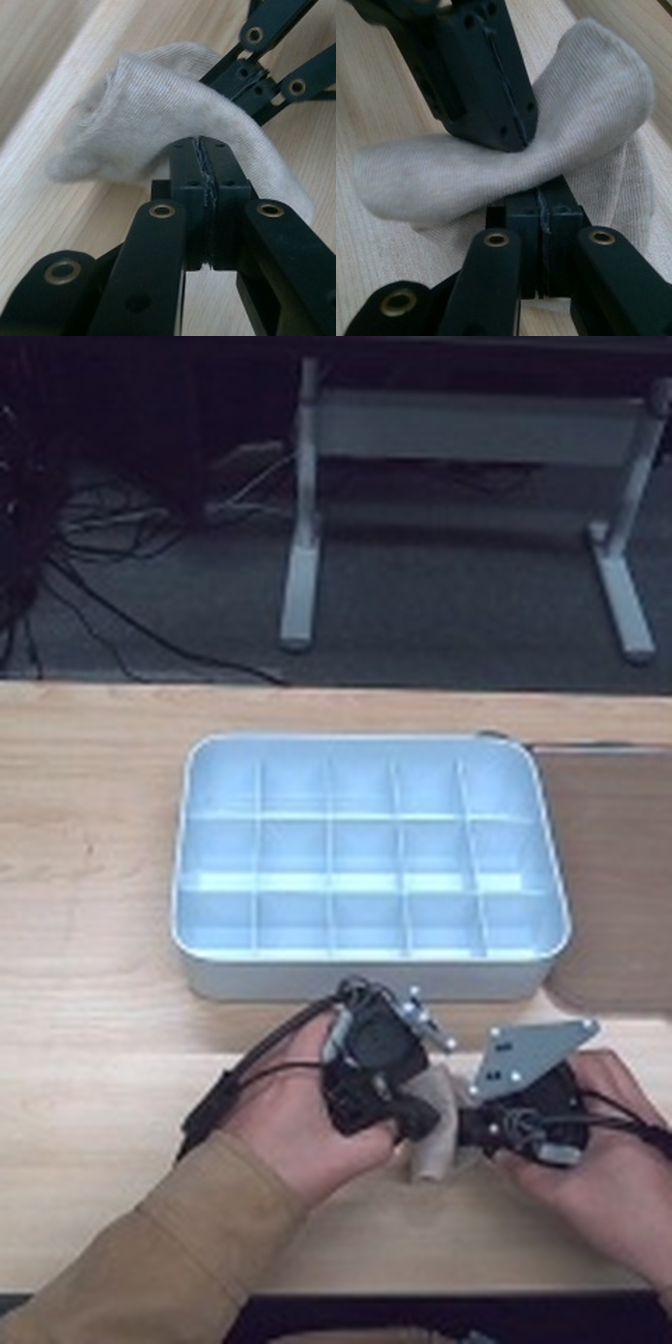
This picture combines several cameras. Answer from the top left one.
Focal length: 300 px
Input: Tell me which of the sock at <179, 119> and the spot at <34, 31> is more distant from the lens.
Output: It's the spot at <34, 31>.
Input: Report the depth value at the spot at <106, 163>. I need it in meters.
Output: Maybe 0.099 meters.
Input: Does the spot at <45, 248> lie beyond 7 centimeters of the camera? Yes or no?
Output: Yes
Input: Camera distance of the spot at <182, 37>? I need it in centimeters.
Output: Roughly 15.3 centimeters from the viewpoint.
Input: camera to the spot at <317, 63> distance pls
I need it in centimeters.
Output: That's 8.9 centimeters.
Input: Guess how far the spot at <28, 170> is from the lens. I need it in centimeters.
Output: About 12.6 centimeters from the camera.
